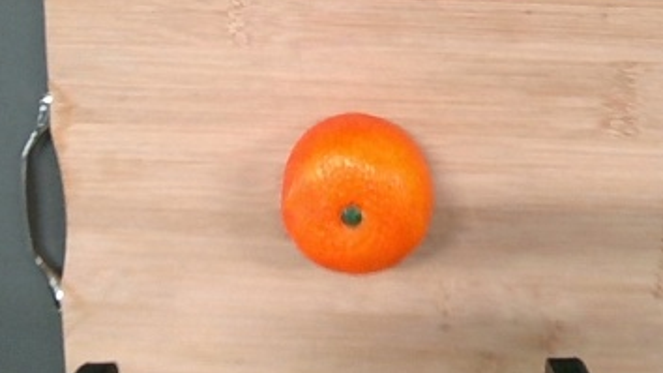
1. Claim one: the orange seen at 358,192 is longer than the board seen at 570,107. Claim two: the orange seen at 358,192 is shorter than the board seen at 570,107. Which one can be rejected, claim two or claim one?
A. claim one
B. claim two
A. claim one
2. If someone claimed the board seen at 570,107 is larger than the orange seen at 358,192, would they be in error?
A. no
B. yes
A. no
